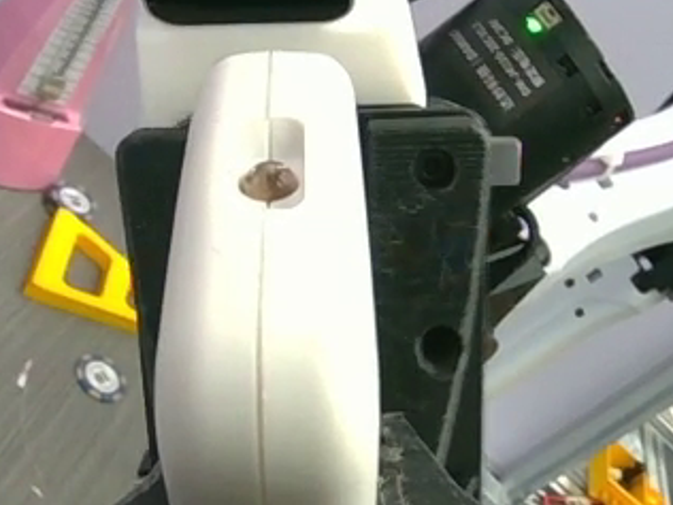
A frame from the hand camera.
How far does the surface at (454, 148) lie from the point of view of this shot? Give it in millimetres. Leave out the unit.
170
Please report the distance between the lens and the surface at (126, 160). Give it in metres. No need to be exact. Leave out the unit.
0.17
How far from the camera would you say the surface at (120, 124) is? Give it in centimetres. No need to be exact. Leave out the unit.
88
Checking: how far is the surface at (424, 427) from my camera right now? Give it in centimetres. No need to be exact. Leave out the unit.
16
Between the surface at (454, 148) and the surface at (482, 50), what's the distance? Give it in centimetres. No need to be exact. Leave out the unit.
10
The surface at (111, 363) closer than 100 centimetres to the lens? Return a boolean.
true
